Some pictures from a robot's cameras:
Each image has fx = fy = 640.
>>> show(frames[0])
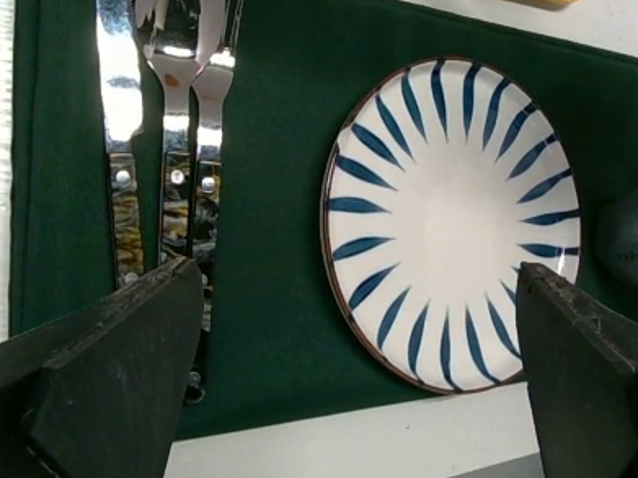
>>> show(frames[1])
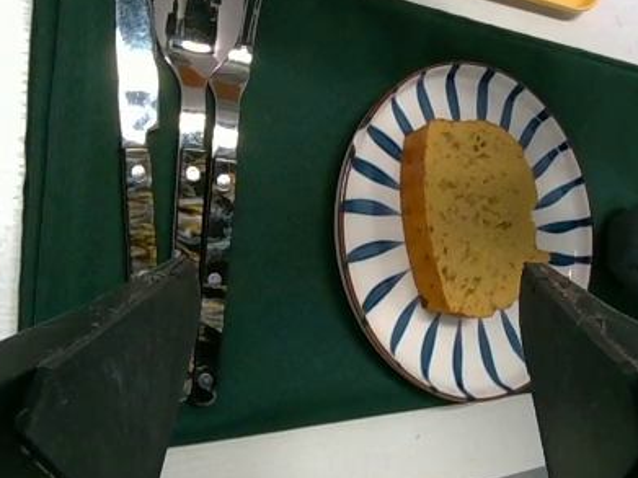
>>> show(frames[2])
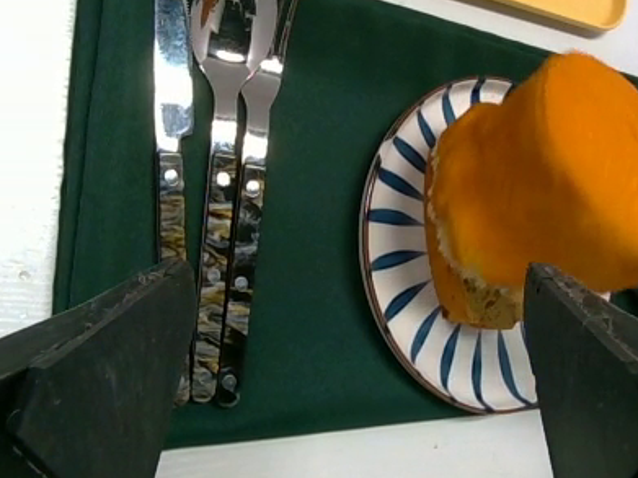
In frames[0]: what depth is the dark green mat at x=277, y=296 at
33.8 cm

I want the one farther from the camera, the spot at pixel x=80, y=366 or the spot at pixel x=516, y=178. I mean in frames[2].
The spot at pixel x=516, y=178

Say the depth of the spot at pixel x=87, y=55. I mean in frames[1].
28.2 cm

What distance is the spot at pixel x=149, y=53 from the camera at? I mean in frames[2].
29.6 cm

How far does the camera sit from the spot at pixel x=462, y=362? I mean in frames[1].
37.6 cm

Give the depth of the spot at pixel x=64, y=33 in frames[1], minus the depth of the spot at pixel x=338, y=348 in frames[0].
-7.7 cm

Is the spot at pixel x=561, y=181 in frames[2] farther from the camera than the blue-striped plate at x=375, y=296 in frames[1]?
No

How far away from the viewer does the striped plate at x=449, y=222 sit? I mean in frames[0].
39.0 cm

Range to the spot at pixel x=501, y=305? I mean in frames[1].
36.4 cm

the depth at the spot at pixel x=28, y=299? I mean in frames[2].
28.5 cm

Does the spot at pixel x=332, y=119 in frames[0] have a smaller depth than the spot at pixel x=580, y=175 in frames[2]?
No

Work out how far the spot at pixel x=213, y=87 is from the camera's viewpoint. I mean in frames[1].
30.7 cm

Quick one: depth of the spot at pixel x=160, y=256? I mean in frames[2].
29.5 cm

